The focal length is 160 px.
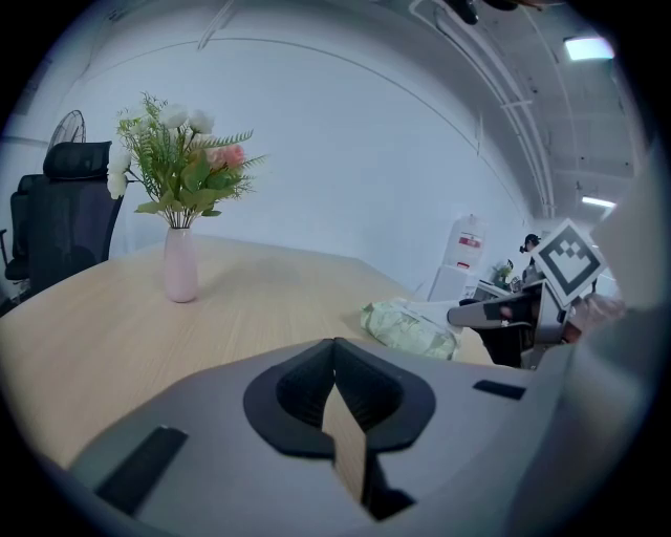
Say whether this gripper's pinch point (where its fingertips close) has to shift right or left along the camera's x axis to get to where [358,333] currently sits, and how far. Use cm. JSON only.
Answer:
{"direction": "right", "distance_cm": 3.4}

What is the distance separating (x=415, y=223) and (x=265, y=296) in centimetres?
110.3

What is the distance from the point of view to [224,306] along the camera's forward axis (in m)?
0.237

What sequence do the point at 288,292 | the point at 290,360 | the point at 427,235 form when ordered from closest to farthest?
1. the point at 290,360
2. the point at 288,292
3. the point at 427,235

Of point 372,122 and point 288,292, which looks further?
point 372,122

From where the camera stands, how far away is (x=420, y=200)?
1013 millimetres

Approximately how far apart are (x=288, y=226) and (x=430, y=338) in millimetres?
783

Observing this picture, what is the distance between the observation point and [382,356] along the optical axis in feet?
0.267

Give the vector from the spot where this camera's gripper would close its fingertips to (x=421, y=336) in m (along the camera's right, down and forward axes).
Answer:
(0.117, 0.048, 0.086)

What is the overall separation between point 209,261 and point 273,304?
0.286 m

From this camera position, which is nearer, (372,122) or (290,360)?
(290,360)

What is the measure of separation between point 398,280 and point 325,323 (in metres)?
1.009

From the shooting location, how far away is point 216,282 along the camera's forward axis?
0.993ft

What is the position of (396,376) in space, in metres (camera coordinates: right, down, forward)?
(0.029, 0.051, 0.061)

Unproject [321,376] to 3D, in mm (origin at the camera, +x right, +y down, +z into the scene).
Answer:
(-8, 69, 86)

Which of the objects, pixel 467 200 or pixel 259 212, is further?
pixel 467 200

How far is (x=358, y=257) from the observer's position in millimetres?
979

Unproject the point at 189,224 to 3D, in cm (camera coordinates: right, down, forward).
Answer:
(-23.2, -6.4, 19.8)

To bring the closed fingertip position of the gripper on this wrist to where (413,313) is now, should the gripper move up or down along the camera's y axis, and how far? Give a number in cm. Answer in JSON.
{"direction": "down", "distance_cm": 2.2}

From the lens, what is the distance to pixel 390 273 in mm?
1095

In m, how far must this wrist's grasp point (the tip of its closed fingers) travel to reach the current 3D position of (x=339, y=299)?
0.267

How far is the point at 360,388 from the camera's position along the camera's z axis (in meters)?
0.076

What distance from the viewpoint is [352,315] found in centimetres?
31.7

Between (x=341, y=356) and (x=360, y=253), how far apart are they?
907mm

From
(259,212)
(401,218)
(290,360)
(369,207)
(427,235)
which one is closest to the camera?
(290,360)

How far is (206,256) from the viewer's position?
42.4 cm

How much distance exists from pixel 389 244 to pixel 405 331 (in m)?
0.891
